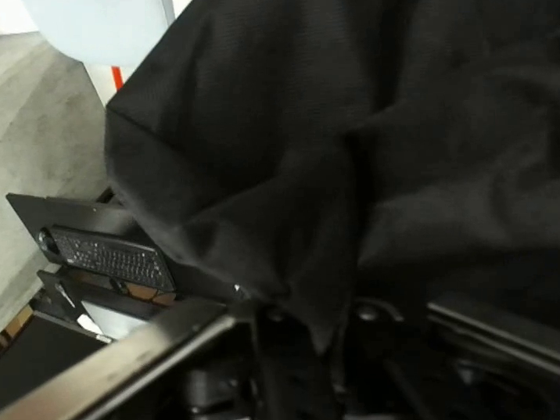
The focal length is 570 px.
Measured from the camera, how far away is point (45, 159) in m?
2.04

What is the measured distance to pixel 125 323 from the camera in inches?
65.74

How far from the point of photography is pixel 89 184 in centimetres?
223.4

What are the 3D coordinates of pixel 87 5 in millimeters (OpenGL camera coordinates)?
(-452, 484, -1319)

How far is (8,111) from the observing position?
1.89 meters

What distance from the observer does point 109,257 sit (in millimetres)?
1582

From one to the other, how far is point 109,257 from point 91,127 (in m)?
0.83

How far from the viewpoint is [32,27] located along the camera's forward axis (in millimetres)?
2161

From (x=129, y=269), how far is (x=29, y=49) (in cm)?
100.2

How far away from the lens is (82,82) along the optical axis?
2157 millimetres

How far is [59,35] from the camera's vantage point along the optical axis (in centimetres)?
143.4

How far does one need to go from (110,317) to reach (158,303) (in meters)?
0.22

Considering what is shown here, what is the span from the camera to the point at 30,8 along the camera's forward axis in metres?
1.41

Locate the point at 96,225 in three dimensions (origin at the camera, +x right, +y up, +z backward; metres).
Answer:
(-0.511, -0.043, -1.547)

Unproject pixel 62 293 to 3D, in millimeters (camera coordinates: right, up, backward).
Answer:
(-721, -279, -1822)

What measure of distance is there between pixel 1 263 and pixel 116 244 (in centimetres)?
68.7
